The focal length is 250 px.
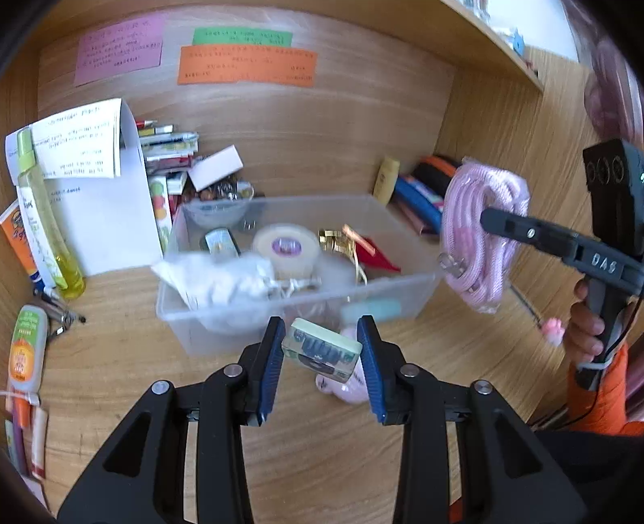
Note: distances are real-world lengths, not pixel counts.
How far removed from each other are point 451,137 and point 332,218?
0.363 meters

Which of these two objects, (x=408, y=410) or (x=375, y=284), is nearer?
(x=408, y=410)

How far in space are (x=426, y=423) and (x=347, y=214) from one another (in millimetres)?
314

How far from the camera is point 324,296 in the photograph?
190 millimetres

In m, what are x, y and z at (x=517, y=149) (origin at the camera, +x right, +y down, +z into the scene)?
(0.357, -0.204, 0.314)

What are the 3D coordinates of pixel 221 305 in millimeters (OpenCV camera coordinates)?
(-72, 31, 167)

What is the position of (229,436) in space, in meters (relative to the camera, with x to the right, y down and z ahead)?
(-0.024, 0.046, 0.050)

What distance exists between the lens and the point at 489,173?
0.458ft

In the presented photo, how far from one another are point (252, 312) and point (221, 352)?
0.233 ft

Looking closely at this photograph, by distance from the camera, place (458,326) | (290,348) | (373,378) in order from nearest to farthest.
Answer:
(373,378) → (290,348) → (458,326)

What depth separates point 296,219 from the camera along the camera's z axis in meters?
0.323

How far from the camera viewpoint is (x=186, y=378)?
183 mm

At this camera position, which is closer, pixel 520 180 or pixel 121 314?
pixel 520 180

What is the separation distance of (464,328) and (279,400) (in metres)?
0.246

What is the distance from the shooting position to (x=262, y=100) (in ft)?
1.044

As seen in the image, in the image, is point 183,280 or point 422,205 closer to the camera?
point 183,280

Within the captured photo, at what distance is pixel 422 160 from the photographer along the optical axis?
1.577ft

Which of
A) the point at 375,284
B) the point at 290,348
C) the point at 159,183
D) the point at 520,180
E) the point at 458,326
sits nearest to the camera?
the point at 290,348

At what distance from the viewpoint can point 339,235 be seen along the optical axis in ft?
0.900

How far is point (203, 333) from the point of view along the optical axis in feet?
0.584

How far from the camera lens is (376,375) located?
79 millimetres

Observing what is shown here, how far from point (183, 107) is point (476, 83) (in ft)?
1.789

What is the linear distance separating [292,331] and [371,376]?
4.1cm
